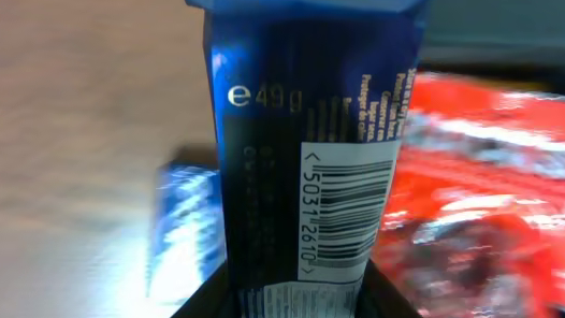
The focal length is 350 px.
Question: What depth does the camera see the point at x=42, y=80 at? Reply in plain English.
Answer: From the viewpoint of this photo, the point at x=42, y=80 is 0.204 m away.

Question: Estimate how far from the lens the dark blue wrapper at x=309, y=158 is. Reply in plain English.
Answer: The distance between the lens and the dark blue wrapper at x=309, y=158 is 0.057 m.

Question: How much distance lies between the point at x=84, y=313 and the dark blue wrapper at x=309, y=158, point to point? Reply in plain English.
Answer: The point at x=84, y=313 and the dark blue wrapper at x=309, y=158 sit about 0.229 m from each other.

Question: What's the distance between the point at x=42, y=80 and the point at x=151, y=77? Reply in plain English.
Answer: The estimated distance from the point at x=151, y=77 to the point at x=42, y=80 is 0.061 m.

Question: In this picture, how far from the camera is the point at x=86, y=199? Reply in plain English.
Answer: By my estimate, the point at x=86, y=199 is 0.214 m from the camera.

